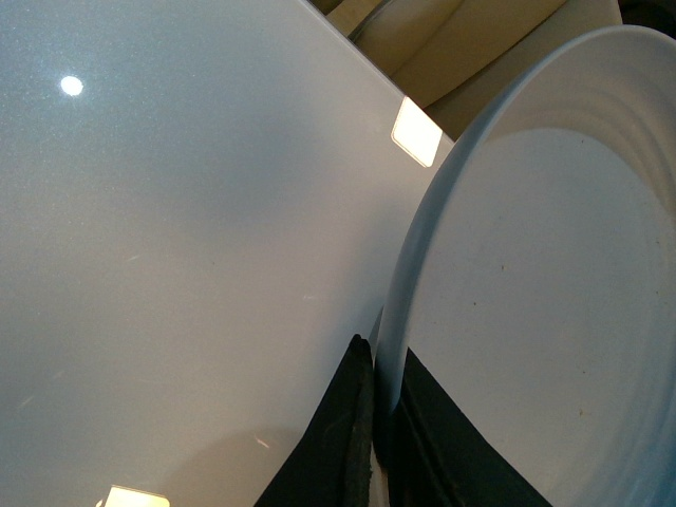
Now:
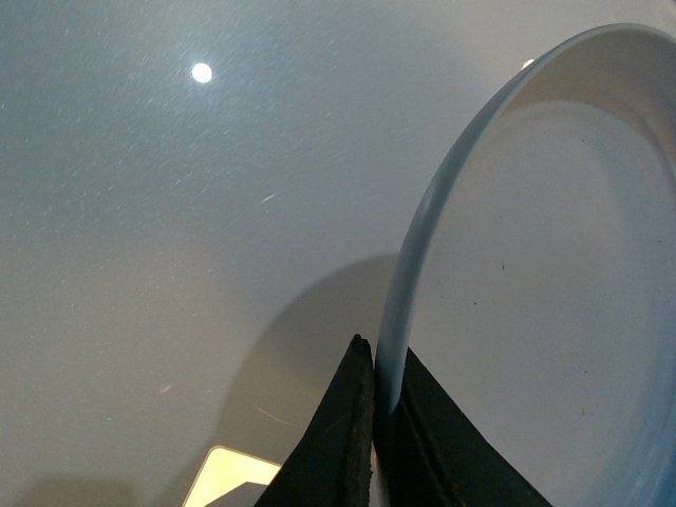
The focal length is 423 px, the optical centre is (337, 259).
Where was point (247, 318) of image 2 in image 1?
out of view
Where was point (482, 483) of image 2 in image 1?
on the gripper
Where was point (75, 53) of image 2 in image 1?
out of view
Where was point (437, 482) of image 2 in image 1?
on the gripper
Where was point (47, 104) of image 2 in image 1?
out of view
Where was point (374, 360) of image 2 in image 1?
on the gripper
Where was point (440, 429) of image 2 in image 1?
on the gripper
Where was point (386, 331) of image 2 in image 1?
on the gripper
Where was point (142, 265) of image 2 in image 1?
out of view
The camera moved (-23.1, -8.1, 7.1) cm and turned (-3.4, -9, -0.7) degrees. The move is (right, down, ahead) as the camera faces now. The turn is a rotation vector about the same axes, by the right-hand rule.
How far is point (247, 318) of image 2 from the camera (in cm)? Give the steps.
Same point in image 1: out of view, so can't triangulate
Depth ≈ 20.9 cm
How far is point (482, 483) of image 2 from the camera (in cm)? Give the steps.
Same point in image 1: it moves with the camera, so can't triangulate
Depth ≈ 6.1 cm
